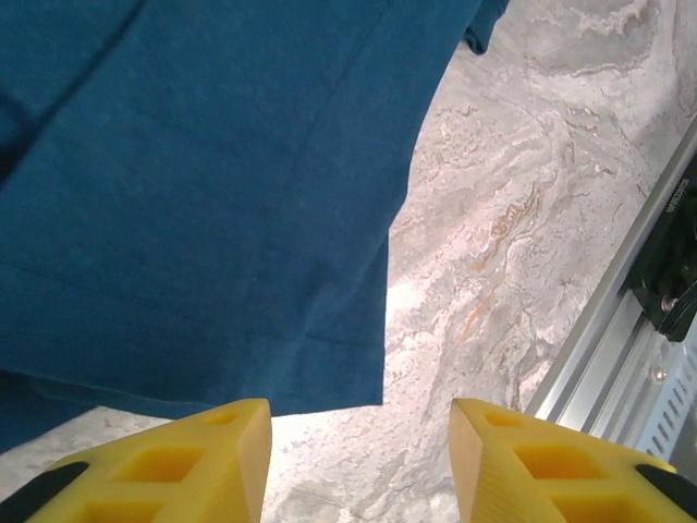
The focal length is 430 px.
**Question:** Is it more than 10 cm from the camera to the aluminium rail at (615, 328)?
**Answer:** Yes

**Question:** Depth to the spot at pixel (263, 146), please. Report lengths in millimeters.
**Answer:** Approximately 180 mm

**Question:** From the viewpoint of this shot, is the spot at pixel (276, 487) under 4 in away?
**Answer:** No

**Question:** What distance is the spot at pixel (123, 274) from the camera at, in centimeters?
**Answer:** Approximately 15.0 cm

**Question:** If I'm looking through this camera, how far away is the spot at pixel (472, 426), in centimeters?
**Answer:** Approximately 7.6 cm

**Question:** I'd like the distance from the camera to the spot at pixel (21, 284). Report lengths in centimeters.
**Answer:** Approximately 13.4 cm

